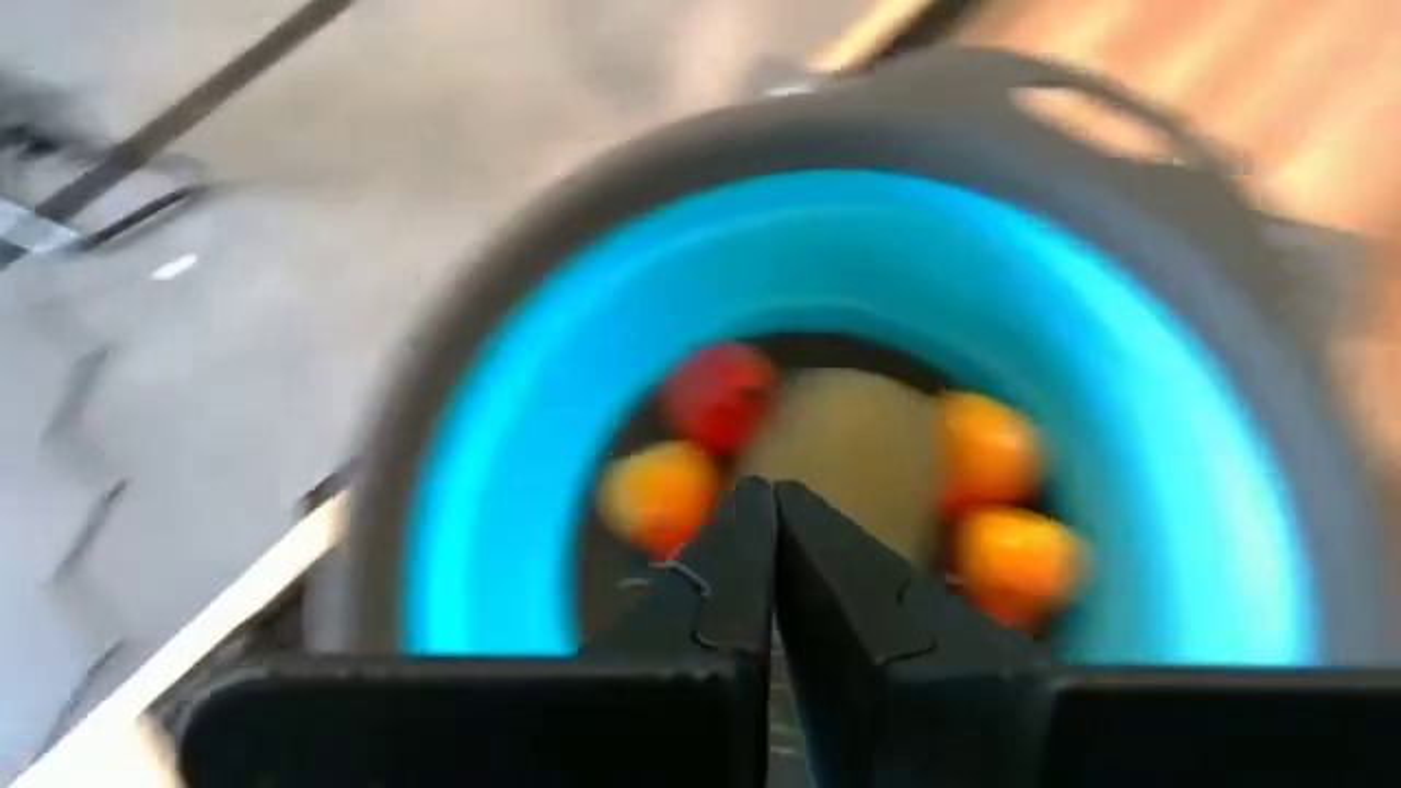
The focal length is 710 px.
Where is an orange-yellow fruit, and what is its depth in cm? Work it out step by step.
Position in the image: (660, 491)
Edges: (622, 536), (697, 448)
Apparent span = √((697 − 622)² + (536 − 448)²) = 116 px
Actual span ≈ 3.1 cm
Distance from the camera = focal length × actual span / apparent span = 710 × 3.1 / 116 = 19.0 cm
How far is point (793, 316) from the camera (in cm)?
20.2
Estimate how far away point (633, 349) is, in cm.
18.9
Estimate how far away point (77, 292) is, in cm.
131.5
